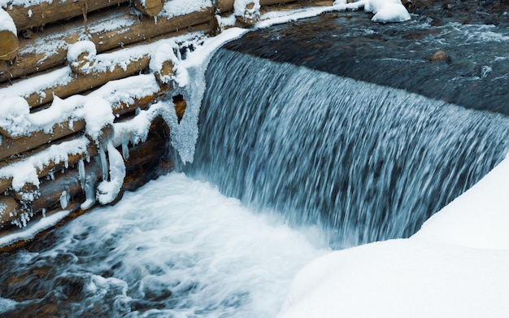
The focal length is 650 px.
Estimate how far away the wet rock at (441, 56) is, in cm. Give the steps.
Edge pixels: (429, 59), (450, 58)
Physical span ≈ 18.0 cm
Span in the image = √((450 − 429)² + (59 − 58)²) = 21 px
Distance = focal length × physical span / span in the image = 650 × 18.0 / 21 = 557.1 cm
